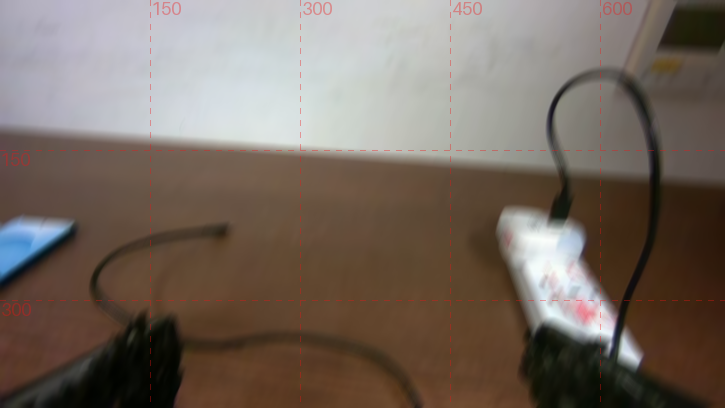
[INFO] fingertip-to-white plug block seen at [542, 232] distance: 30.1 centimetres
